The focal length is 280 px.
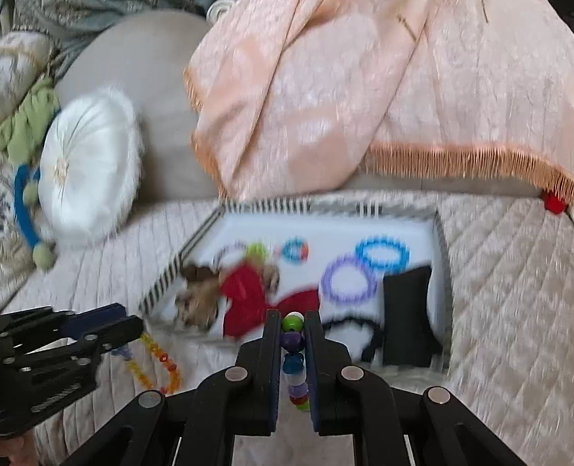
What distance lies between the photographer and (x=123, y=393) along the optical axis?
23.5 centimetres

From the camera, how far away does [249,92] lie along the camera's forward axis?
0.422 m

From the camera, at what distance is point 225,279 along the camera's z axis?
30.1 centimetres

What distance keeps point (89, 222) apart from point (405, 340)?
607 mm

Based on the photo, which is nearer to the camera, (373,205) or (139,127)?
(373,205)

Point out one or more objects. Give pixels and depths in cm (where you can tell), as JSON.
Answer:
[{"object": "black pouch", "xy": [406, 312], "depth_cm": 23.1}, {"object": "white striped-rim tray", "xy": [443, 261], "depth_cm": 27.1}, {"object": "quilted bedspread", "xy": [533, 312]}]

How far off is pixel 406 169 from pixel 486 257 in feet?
0.614

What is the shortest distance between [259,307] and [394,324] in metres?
0.135

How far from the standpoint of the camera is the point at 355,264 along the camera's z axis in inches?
12.87

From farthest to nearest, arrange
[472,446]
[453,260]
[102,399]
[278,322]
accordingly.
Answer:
[453,260] > [102,399] > [278,322] > [472,446]

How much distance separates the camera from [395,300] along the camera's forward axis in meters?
0.246

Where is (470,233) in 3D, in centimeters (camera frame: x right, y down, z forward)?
(25.5, -0.2, 33.1)

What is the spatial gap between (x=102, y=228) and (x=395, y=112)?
0.595m

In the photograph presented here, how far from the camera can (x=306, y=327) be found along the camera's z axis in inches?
4.18

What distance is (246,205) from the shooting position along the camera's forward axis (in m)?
0.439

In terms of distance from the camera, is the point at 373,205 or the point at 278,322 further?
the point at 373,205

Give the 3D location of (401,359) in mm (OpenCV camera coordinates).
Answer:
(98, 106, 206)

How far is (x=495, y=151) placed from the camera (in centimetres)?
33.0
